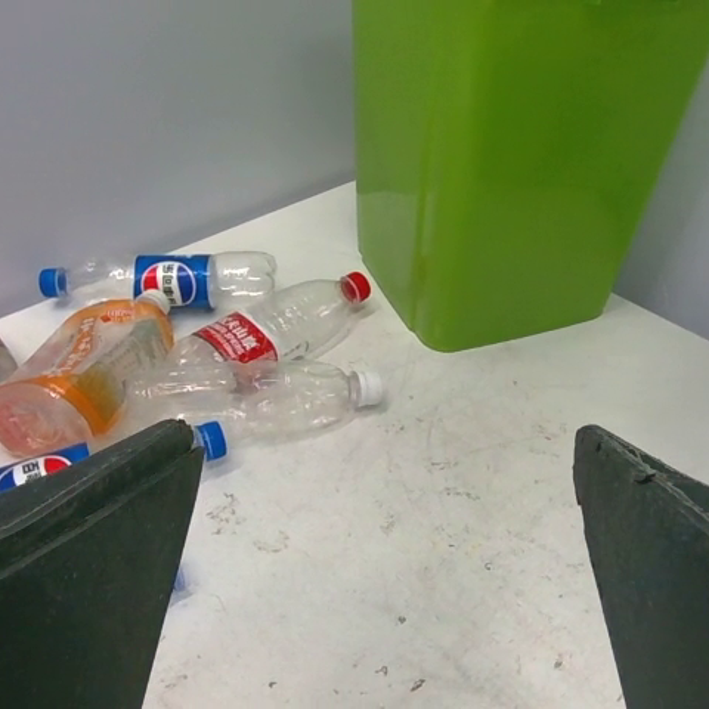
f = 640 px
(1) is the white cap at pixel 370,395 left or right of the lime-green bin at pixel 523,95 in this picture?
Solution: left
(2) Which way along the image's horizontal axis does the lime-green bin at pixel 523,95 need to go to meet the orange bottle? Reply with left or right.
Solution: left
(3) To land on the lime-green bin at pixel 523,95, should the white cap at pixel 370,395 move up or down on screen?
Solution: up
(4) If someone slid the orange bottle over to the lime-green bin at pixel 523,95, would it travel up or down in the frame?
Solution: up
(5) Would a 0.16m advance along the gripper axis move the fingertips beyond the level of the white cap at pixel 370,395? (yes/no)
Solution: no
